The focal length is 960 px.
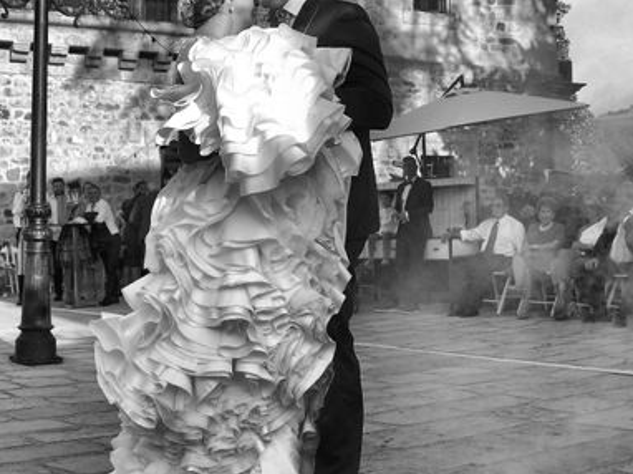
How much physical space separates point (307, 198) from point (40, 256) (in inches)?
179

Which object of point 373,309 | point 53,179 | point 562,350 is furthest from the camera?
point 53,179

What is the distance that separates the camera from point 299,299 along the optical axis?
2.79 meters

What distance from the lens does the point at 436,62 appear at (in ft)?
61.3

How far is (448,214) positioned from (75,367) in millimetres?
8536

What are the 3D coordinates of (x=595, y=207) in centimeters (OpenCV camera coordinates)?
(207, -22, 729)

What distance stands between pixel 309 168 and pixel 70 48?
13.3 metres

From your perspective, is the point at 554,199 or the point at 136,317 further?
the point at 554,199

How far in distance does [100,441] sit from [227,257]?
5.95ft

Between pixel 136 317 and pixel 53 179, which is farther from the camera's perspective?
pixel 53 179

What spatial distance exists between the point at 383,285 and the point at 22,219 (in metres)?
5.21

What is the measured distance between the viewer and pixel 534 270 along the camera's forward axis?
1004 centimetres

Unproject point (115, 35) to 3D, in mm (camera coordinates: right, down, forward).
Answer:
(-3294, -3299, 15315)

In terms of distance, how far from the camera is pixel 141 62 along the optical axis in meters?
15.8

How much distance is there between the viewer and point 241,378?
2835 millimetres

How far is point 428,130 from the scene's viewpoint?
11.7 metres

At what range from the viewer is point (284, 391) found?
286 cm

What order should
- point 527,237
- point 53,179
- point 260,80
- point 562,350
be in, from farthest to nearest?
point 53,179 → point 527,237 → point 562,350 → point 260,80

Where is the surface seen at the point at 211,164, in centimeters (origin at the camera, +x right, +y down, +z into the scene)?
(-33, -22, 295)

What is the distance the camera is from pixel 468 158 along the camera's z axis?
19.0 metres

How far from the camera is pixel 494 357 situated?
703cm

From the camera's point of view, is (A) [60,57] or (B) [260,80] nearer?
(B) [260,80]

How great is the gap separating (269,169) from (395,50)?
15907mm
